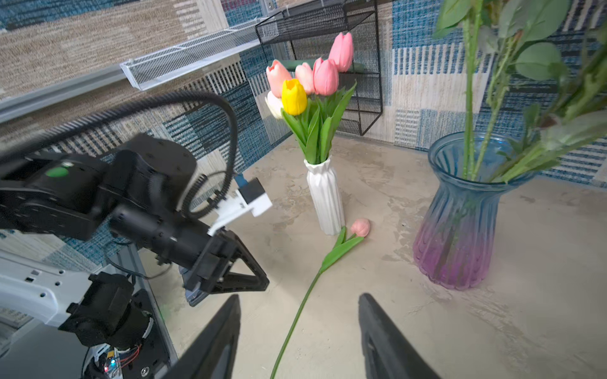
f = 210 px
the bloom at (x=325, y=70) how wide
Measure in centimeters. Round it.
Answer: 3 cm
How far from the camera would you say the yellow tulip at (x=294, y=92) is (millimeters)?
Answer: 276 mm
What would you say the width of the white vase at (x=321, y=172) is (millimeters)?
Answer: 55 mm
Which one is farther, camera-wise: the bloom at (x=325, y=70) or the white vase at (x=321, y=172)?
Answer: the white vase
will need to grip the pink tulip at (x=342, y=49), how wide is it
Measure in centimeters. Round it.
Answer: 3 cm
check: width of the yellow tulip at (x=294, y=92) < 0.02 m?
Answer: no
